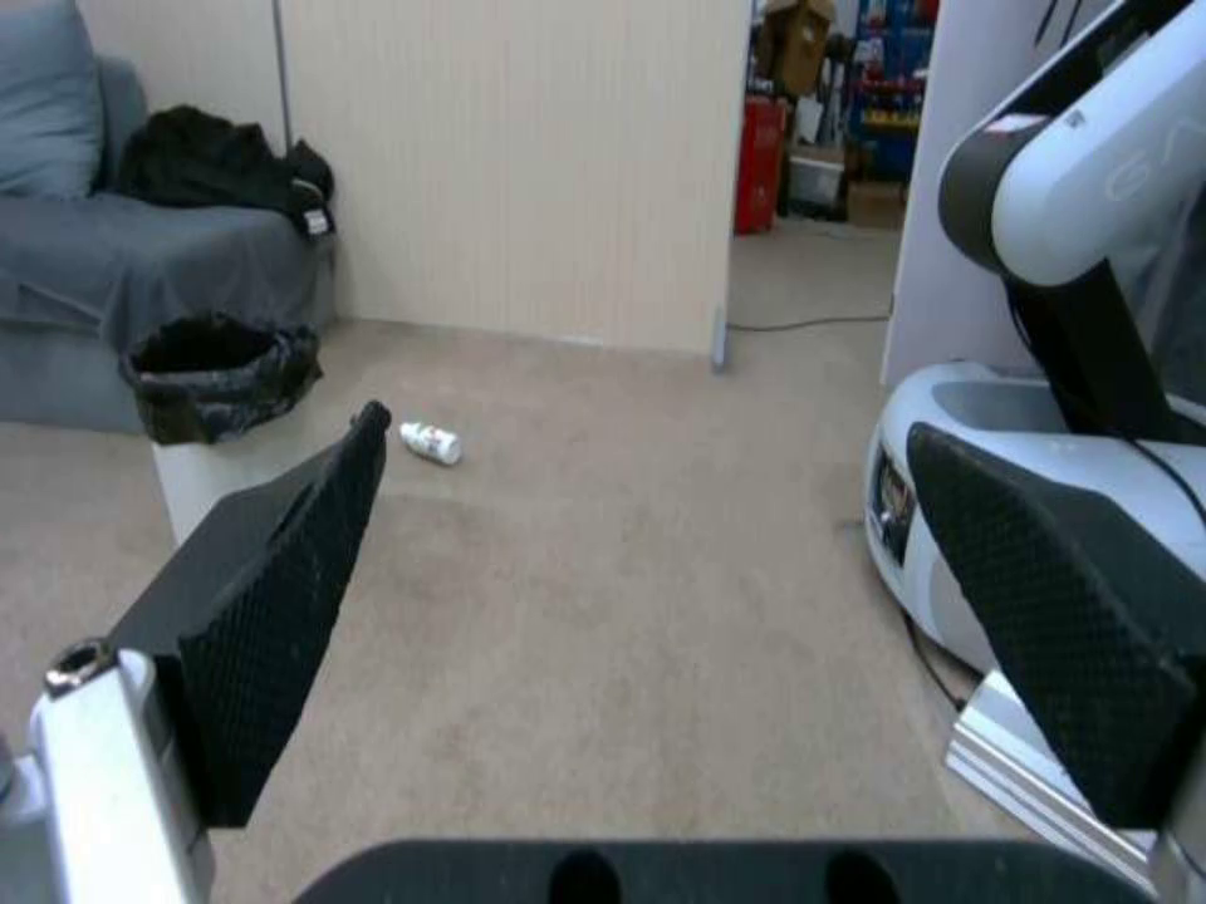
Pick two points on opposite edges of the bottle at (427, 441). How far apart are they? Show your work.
True size: about 13.6 cm
Opposite edges: (399, 431), (461, 453)
Size in the image = sqrt((461 - 399)^2 + (453 - 431)^2) = 66 px
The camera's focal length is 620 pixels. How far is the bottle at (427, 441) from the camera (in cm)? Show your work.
Depth = focal length * true size / size in the image = 620 * 13.6 / 66 = 127.8 cm
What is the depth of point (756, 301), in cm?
231.7
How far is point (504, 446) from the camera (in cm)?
127.7
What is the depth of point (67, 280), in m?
1.15
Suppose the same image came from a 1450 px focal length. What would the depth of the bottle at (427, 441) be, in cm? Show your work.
Depth = focal length * true size / size in the image = 1450 * 13.6 / 66 = 298.8 cm
